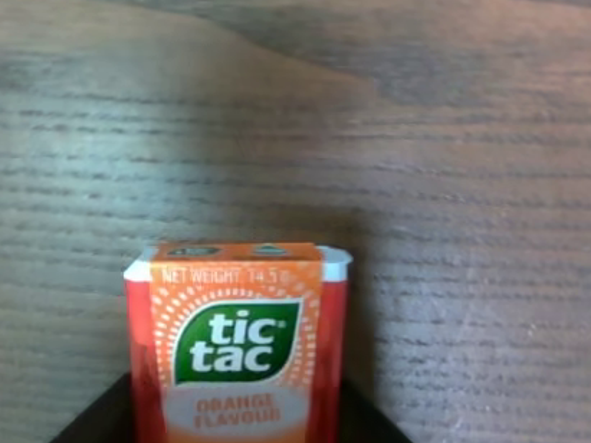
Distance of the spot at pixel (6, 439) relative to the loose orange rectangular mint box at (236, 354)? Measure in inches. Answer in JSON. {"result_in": 2.3}
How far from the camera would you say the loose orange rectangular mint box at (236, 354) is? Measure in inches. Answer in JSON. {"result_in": 2.9}
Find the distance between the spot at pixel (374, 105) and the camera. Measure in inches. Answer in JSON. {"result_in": 3.6}
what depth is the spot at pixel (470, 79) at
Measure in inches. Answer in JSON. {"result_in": 3.7}
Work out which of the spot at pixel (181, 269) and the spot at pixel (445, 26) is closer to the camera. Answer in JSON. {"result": "spot at pixel (181, 269)"}
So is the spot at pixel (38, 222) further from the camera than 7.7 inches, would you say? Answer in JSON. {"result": false}
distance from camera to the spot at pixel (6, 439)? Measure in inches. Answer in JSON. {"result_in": 3.5}
